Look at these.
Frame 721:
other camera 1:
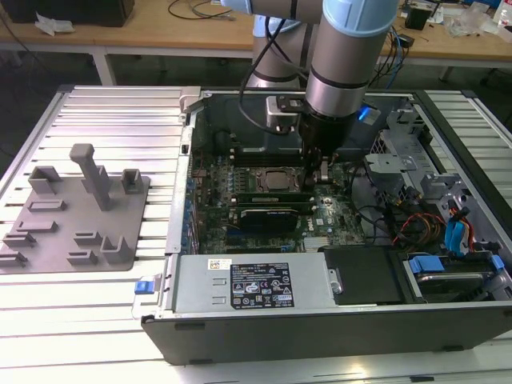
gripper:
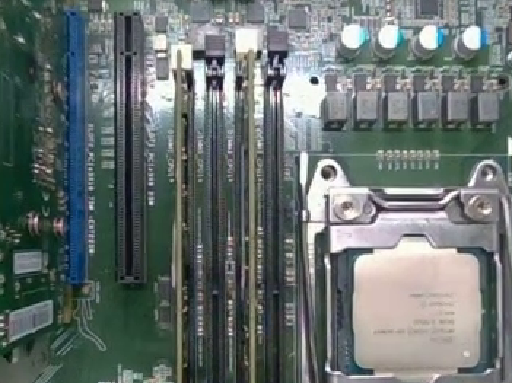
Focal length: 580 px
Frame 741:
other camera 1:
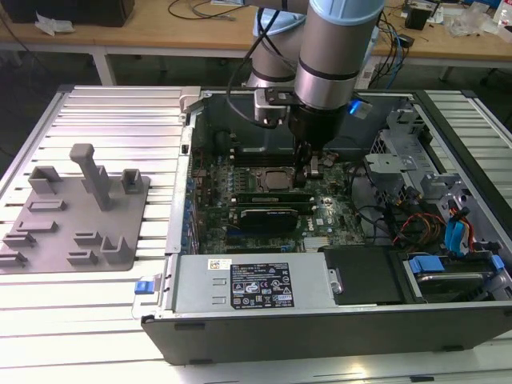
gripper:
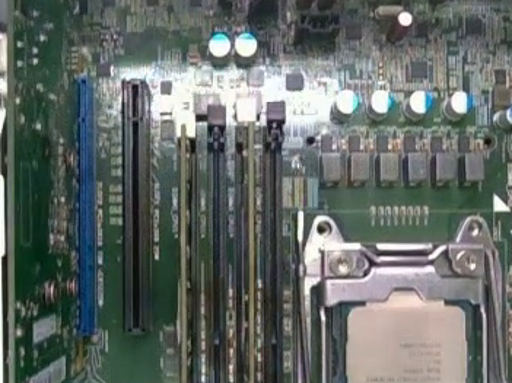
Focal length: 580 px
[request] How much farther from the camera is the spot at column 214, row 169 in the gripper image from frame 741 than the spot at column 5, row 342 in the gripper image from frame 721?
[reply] 3.2 inches
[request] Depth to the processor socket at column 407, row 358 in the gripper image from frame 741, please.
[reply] About 8.0 inches
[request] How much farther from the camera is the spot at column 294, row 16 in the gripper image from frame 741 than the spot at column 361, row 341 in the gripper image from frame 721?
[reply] 1.2 inches
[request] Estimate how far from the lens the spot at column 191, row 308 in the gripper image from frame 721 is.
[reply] About 7.6 inches
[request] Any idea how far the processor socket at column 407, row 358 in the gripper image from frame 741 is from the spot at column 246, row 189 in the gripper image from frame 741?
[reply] About 3.3 inches
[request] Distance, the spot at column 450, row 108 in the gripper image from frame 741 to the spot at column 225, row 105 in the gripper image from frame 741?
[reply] About 3.2 inches
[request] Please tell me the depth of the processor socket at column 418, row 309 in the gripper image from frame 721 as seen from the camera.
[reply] About 7.6 inches
